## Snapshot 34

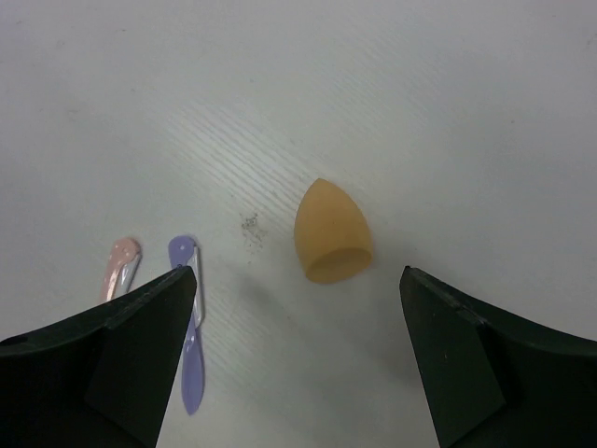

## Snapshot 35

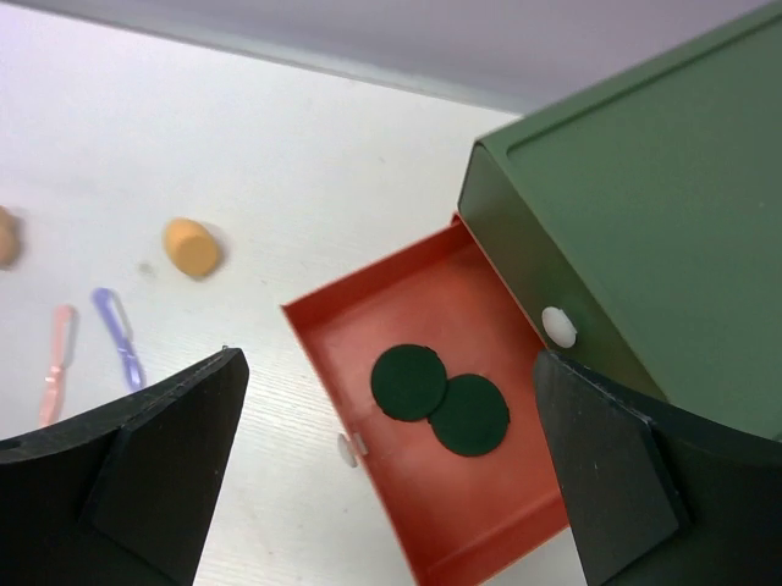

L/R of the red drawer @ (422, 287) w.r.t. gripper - right
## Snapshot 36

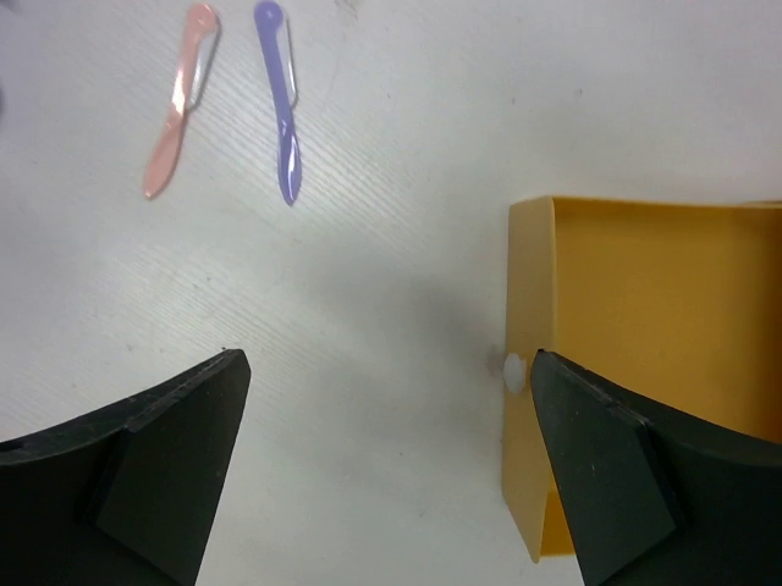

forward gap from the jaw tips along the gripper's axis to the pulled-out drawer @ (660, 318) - 100 mm
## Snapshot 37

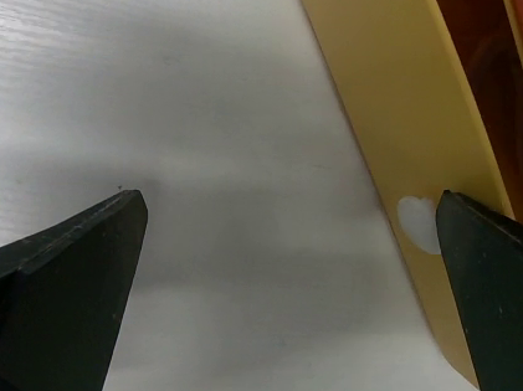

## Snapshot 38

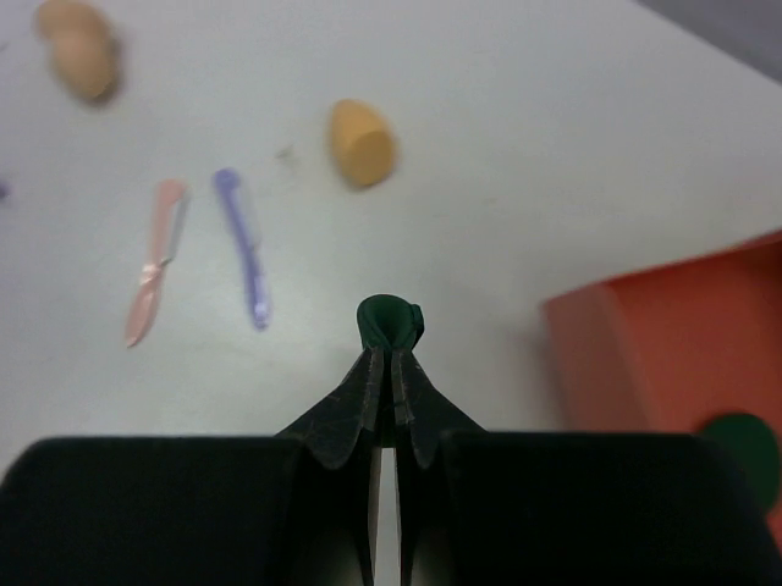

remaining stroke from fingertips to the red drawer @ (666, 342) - 64 mm
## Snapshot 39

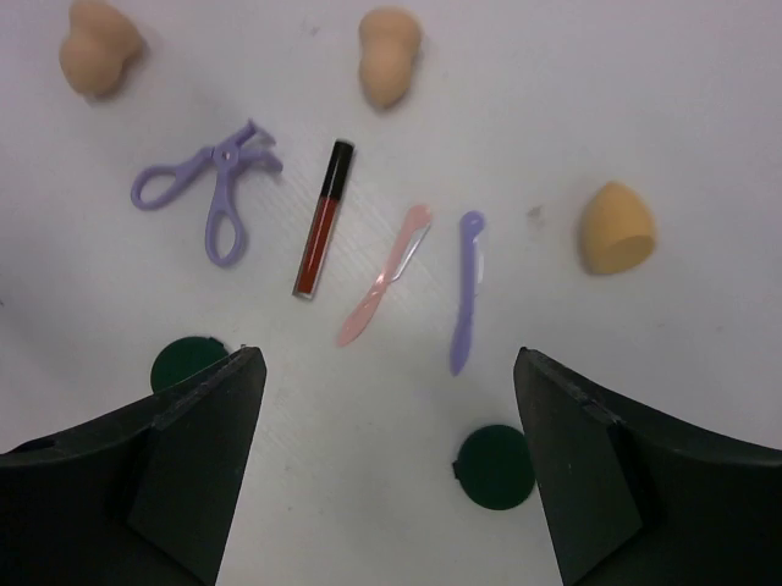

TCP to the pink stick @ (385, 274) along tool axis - 141 mm
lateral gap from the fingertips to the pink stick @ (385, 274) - 2 mm to the left
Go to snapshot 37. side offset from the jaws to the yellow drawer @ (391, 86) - 32 mm to the right
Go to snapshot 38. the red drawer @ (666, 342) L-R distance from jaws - 147 mm to the right
